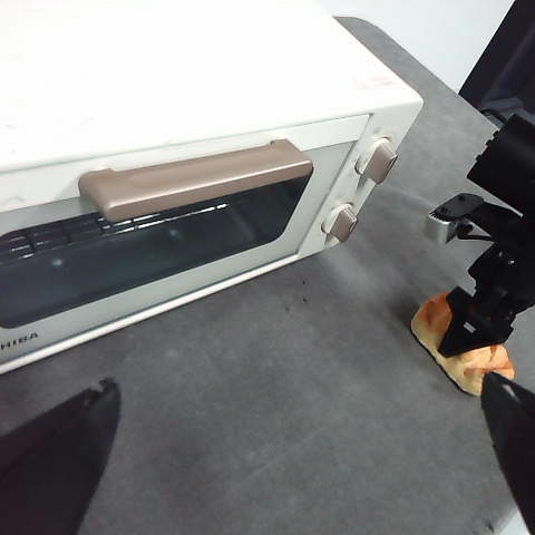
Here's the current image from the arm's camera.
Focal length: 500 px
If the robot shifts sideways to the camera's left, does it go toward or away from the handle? toward
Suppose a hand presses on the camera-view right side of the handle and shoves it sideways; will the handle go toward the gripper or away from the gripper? away from the gripper
